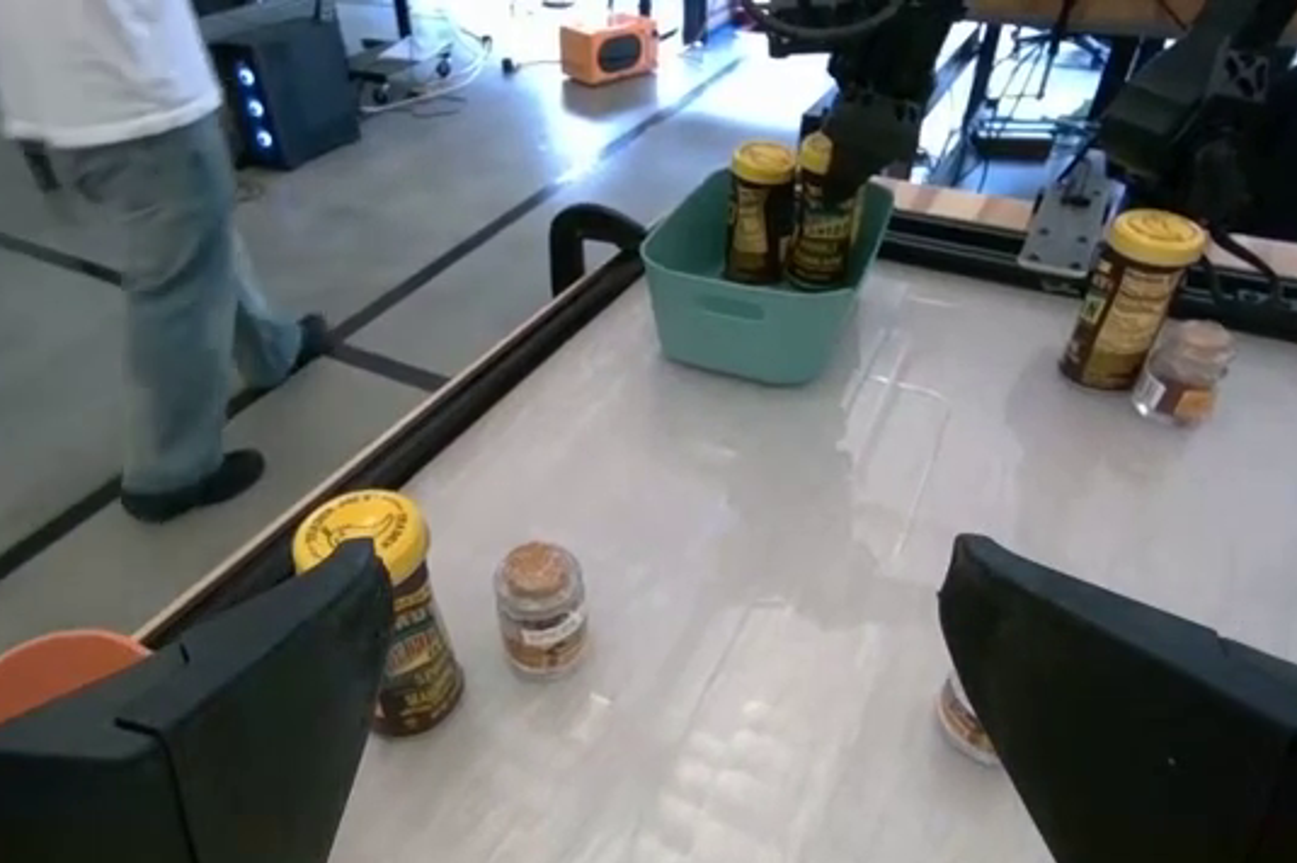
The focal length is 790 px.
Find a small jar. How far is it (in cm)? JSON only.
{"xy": [541, 592], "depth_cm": 34.1}
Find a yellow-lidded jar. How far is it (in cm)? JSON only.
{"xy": [1155, 243], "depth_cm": 46.0}
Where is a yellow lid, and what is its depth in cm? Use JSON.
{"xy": [369, 512], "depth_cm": 30.6}
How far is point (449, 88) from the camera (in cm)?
395.3
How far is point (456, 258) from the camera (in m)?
2.550
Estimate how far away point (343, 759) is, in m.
0.088
